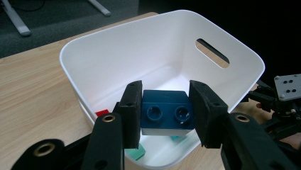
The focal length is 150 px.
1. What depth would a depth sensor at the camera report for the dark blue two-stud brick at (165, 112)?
~0.09 metres
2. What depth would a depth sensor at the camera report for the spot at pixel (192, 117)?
~0.09 metres
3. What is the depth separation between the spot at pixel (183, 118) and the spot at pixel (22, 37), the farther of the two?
~1.12 metres
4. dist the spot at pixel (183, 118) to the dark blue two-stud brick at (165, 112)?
~0.01 metres
